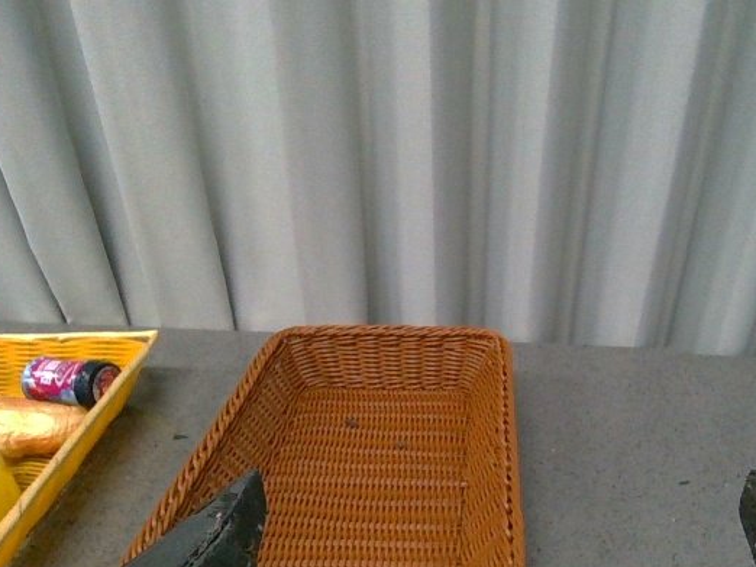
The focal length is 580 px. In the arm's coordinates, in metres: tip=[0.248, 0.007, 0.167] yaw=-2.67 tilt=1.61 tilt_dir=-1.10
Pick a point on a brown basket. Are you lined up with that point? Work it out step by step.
Brown basket: at (377, 434)
Where the gripper would land, going straight down: below the image
Gap right in the image ~ -0.078 m
Gap up in the image ~ 0.366 m
Image right, in the arm's axes = (cos(yaw), sin(yaw)) = (cos(-2.67), sin(-2.67)) = (-0.891, -0.454)
Image up, in the arm's axes = (-sin(yaw), cos(yaw)) = (0.454, -0.891)
Move = gap right * image right + gap up * image up = -0.078 * (-0.891, -0.454) + 0.366 * (0.454, -0.891) = (0.236, -0.291) m
Goal = tip + move = (0.248, 0.007) + (0.236, -0.291) = (0.484, -0.284) m
Distance to move = sqrt(0.236**2 + (-0.291)**2) = 0.375 m
Lined up (within 0.02 m)? 0.375 >= 0.02, so no
